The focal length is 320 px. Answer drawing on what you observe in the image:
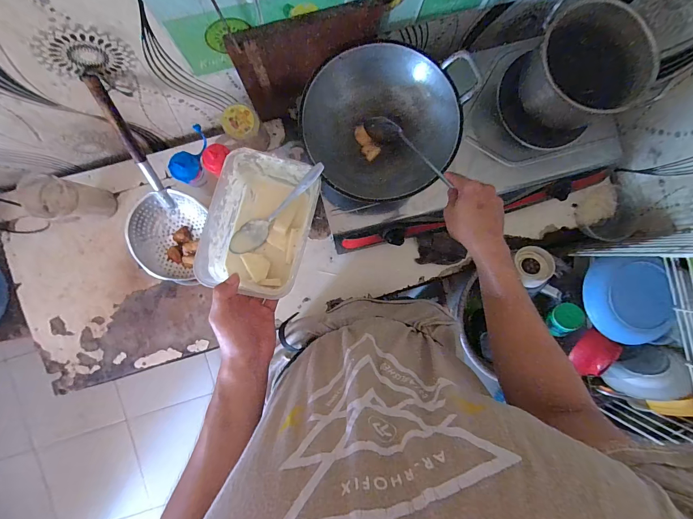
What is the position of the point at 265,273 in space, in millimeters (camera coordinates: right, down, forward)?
(-109, 19, 430)

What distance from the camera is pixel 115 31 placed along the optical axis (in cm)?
46.0

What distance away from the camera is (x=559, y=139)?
712 mm

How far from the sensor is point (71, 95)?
55.4 cm

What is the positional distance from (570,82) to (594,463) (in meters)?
0.759

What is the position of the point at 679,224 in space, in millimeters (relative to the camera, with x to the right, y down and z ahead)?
(770, -80, 739)

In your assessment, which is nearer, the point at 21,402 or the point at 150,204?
the point at 150,204

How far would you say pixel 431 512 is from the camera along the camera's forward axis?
0.168 meters

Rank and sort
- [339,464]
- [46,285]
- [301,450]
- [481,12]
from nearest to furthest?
[339,464] < [301,450] < [481,12] < [46,285]

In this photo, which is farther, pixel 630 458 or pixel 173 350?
pixel 173 350

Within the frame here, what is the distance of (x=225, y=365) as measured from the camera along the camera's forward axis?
37.0cm

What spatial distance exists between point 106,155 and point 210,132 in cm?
25.5

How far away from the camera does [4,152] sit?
0.654m

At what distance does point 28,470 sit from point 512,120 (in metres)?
2.219

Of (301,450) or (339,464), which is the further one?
(301,450)

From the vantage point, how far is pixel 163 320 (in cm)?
81.1

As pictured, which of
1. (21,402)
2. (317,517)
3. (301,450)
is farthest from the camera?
(21,402)

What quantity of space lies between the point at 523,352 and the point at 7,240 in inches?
43.45

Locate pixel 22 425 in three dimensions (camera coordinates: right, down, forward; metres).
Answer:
(-1.384, 0.712, 1.366)

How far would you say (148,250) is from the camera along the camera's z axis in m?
0.727

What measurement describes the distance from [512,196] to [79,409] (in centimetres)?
186.3

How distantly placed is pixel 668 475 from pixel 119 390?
1716 millimetres

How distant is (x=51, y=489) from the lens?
137.5 centimetres
